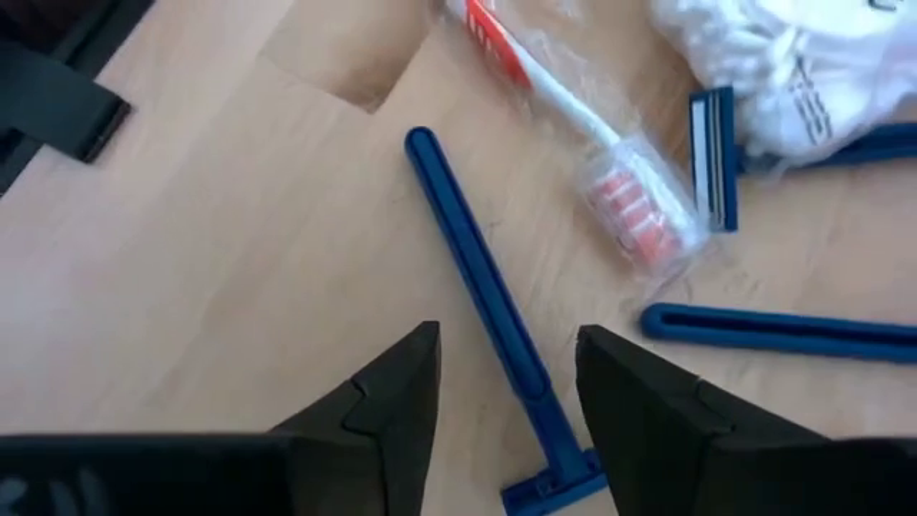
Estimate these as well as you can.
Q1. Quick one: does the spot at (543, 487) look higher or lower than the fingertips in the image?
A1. Lower

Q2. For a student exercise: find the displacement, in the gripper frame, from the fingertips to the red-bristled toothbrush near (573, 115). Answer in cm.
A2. Right by 2.6 centimetres, then up by 4.7 centimetres, then forward by 6.1 centimetres

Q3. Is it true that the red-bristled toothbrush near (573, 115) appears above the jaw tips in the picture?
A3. Yes

